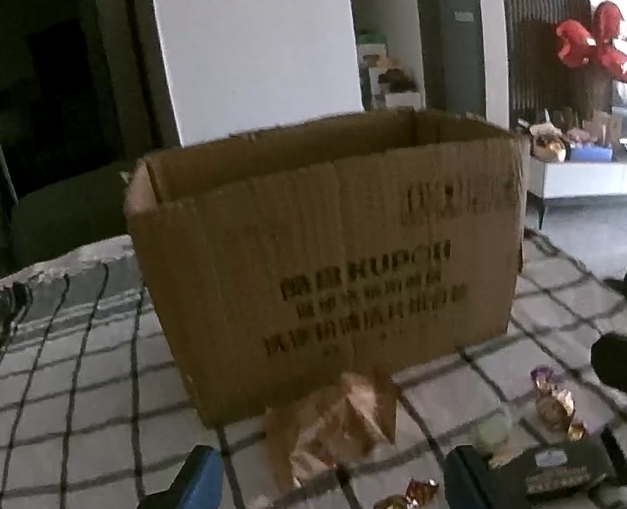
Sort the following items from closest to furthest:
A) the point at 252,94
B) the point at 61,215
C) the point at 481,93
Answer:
the point at 61,215 → the point at 252,94 → the point at 481,93

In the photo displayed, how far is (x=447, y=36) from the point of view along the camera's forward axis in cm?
281.6

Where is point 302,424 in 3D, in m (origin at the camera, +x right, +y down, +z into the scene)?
(-0.006, 0.089, 0.217)

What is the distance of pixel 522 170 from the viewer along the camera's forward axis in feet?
0.777

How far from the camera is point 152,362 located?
329mm

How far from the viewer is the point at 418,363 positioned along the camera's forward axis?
0.925 feet

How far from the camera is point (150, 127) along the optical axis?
1.363 m

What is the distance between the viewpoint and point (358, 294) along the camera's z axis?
0.241 meters

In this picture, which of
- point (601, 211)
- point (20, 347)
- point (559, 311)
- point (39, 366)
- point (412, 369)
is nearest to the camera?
point (412, 369)

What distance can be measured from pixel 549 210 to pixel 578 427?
2294 millimetres

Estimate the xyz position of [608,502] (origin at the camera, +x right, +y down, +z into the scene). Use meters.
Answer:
(0.156, 0.121, 0.160)

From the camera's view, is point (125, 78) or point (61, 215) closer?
point (61, 215)

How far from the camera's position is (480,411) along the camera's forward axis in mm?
237

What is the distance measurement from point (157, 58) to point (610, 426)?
1374 millimetres

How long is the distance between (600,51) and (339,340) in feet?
8.663

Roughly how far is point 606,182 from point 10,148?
9.315 ft

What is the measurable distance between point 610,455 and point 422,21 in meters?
3.510

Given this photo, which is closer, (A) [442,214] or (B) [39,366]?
(A) [442,214]

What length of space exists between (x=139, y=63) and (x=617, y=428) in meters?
1.502

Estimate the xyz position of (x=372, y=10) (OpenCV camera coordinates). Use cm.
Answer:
(54.0, -246.9, 381.1)

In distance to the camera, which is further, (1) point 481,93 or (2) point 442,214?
(1) point 481,93

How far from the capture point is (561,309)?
31.6cm

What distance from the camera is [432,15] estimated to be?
290.2 centimetres
